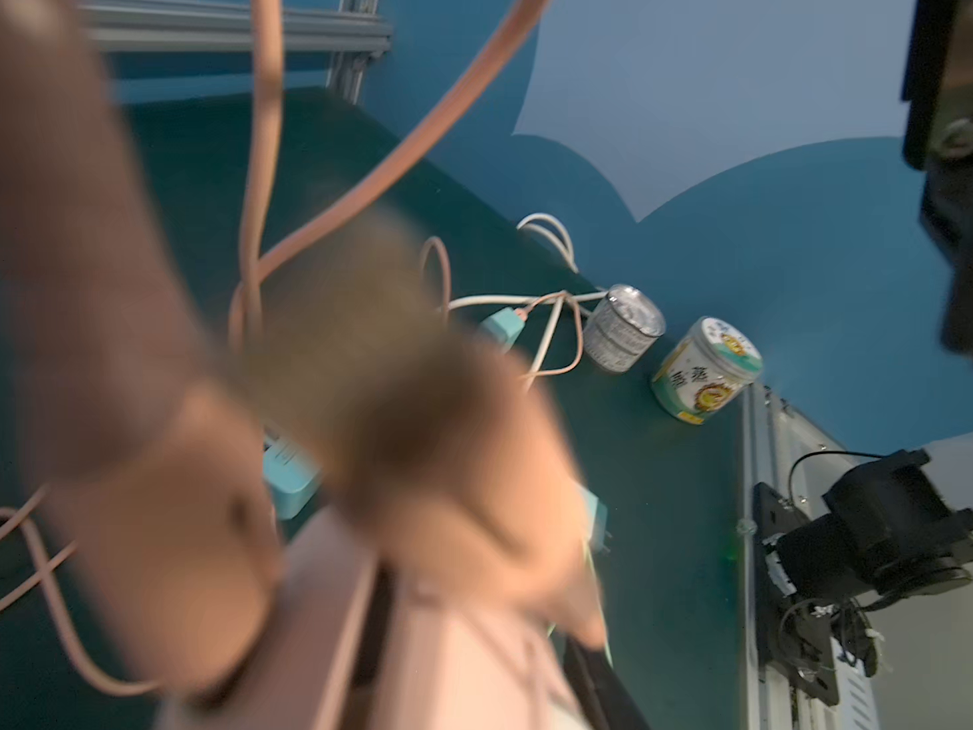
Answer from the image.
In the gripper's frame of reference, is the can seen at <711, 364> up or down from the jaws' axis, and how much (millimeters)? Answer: In the tool frame, the vertical correction needed to align with the can seen at <711, 364> is 104 mm down.
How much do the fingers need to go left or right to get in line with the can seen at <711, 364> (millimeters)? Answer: Relative to the jaws, the side-to-side position of the can seen at <711, 364> is 244 mm to the right.
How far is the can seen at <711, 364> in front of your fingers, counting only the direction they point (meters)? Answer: Ignoring sideways offset, the can seen at <711, 364> is ahead of the fingertips along the gripper's pointing direction by 0.355 m.
